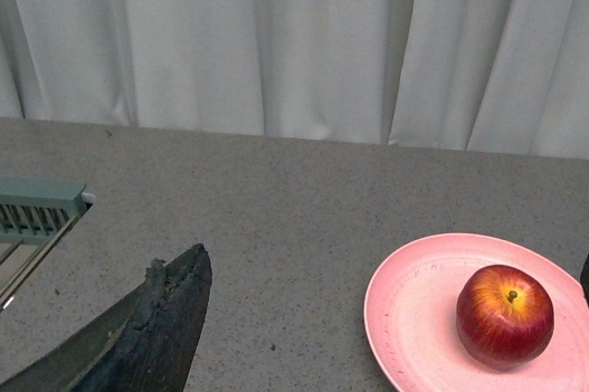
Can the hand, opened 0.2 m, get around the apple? yes
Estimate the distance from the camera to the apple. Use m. about 0.359 m
